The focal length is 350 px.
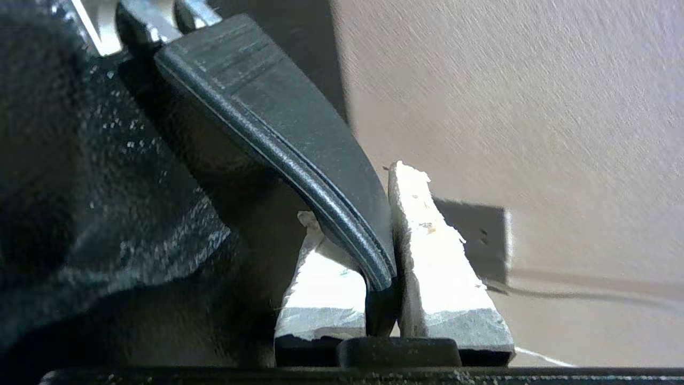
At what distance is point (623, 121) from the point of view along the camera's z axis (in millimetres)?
224

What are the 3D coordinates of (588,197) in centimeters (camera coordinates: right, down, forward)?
(20.3, 0.2, 28.2)

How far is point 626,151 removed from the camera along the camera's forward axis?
0.24 meters

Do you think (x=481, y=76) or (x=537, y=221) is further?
(x=537, y=221)

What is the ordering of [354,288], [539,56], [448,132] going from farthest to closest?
[448,132] > [539,56] > [354,288]

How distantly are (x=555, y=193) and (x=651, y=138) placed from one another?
0.08m

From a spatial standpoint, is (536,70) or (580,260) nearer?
(536,70)

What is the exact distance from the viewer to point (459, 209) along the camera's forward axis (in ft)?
1.17

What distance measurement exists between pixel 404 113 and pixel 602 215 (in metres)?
0.19

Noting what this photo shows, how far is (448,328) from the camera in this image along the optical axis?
2.76 inches

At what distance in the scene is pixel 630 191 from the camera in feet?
0.86

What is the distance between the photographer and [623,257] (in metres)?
0.32

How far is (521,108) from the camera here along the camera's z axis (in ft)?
0.80

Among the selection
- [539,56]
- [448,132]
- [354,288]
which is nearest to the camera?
[354,288]

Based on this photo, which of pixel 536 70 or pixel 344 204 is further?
pixel 536 70

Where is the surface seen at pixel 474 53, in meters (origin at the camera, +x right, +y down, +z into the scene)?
(0.087, -0.093, 0.227)

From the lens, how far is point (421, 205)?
10.3 centimetres

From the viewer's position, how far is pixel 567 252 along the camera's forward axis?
344mm

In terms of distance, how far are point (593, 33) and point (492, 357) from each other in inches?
8.18

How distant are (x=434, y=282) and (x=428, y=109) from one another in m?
0.22

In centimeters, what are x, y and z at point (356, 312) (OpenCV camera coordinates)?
(0.3, 2.5, 7.5)

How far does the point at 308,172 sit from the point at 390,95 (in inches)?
8.71

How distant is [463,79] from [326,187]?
20.5 centimetres
